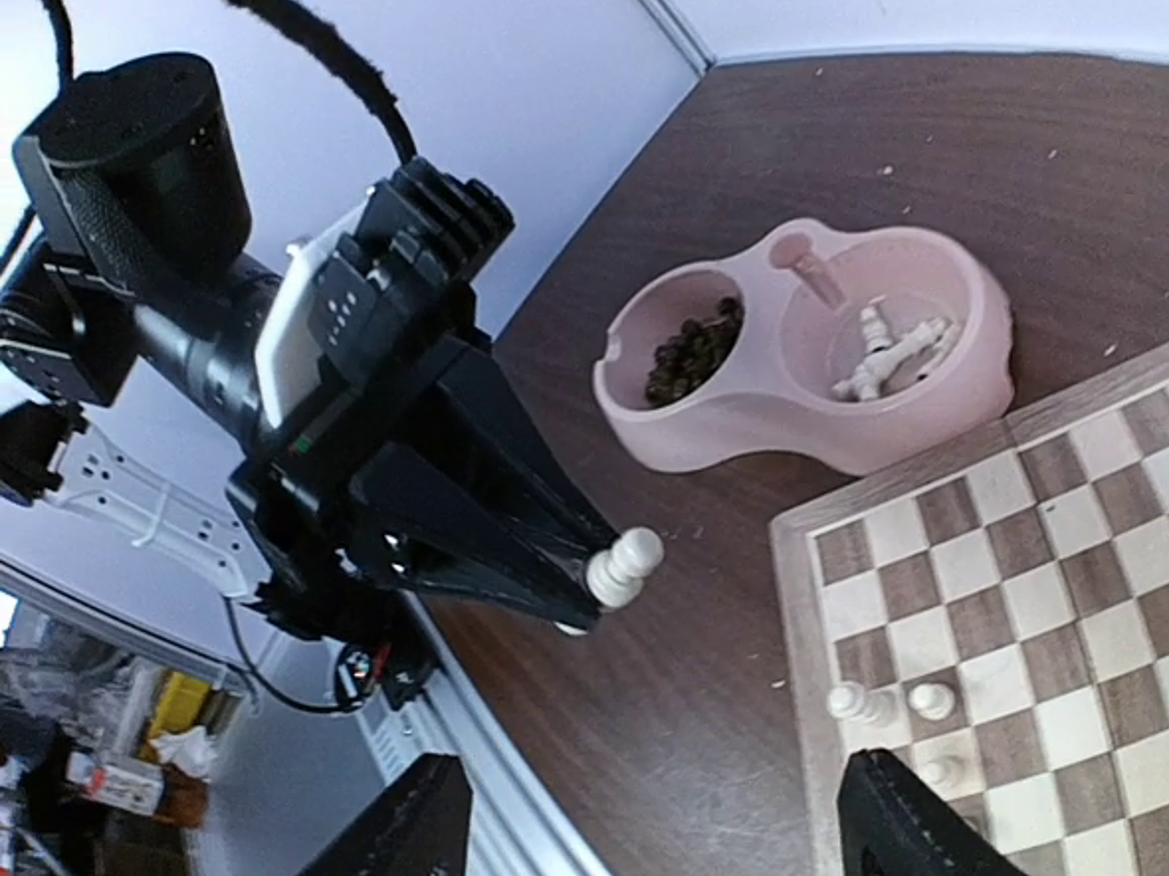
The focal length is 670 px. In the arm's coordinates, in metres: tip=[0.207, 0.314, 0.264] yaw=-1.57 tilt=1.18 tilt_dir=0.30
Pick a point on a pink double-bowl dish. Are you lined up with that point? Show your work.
Pink double-bowl dish: at (767, 399)
Going straight down, the gripper lands at: (968, 822)
Offset right in the image ≈ -0.054 m
Offset up in the image ≈ 0.248 m
Image right, in the arm's axes = (cos(yaw), sin(yaw)) = (cos(-1.57), sin(-1.57)) = (0.001, -1.000)
Image up, in the arm's axes = (-sin(yaw), cos(yaw)) = (1.000, 0.001)
Move = offset right × image right + offset up × image up = -0.054 × (0.001, -1.000) + 0.248 × (1.000, 0.001) = (0.248, 0.054) m
Goal = tip + move = (0.207, 0.314) + (0.248, 0.054) = (0.455, 0.368) m
Distance to move = √(0.248² + 0.054²) = 0.254 m
Lined up (within 0.02 m)? 0.254 ≥ 0.02, so no
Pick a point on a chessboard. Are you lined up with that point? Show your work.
Chessboard: at (1062, 565)
Going straight down, the gripper lands at: (968, 822)
Offset right in the image ≈ 0.073 m
Offset up in the image ≈ 0.102 m
Image right, in the arm's axes = (cos(yaw), sin(yaw)) = (cos(-1.57), sin(-1.57)) = (0.001, -1.000)
Image up, in the arm's axes = (-sin(yaw), cos(yaw)) = (1.000, 0.001)
Move = offset right × image right + offset up × image up = 0.073 × (0.001, -1.000) + 0.102 × (1.000, 0.001) = (0.102, -0.073) m
Goal = tip + move = (0.207, 0.314) + (0.102, -0.073) = (0.309, 0.241) m
Distance to move = √(0.102² + (-0.073)²) = 0.125 m
Lined up (within 0.02 m)? 0.125 ≥ 0.02, so no
